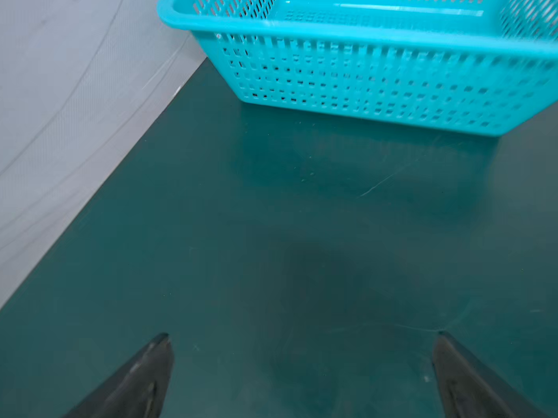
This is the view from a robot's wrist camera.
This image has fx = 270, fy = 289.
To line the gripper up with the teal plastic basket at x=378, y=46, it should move 56 millimeters to the right and 95 millimeters up.
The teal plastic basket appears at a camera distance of 187 millimeters.
